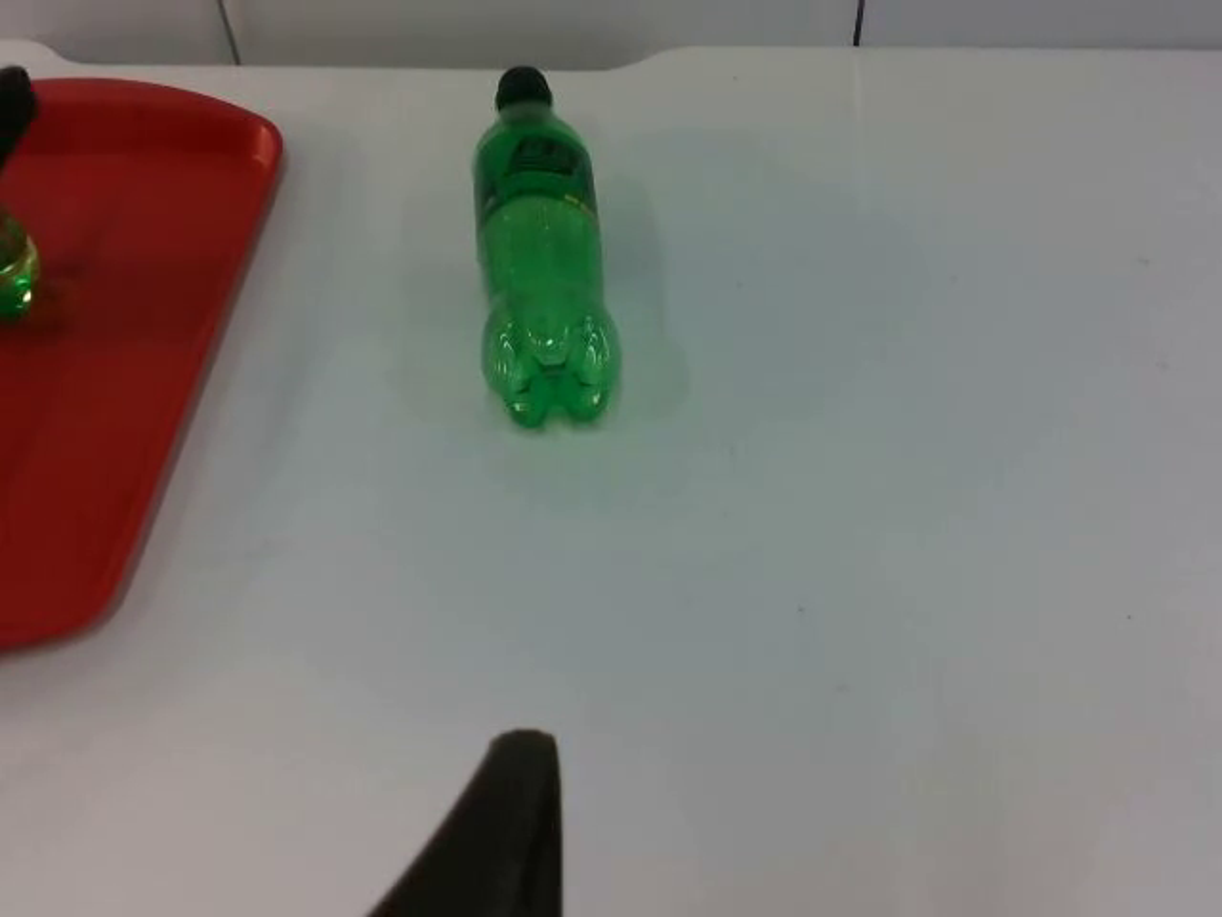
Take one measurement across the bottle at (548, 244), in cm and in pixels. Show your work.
Actual size ≈ 5.6 cm
Endpoints: (479, 248), (599, 242)
Apparent size = √((599 - 479)² + (248 - 242)²) = 120 px
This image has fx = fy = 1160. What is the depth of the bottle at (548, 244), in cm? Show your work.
Distance = focal length · actual size / apparent size = 1160 · 5.6 / 120 = 54.1 cm
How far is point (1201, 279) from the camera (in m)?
0.573
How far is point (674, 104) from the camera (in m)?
0.691
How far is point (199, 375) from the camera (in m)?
0.543
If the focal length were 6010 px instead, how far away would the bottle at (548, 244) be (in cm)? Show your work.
Distance = focal length · actual size / apparent size = 6010 · 5.6 / 120 = 280.5 cm
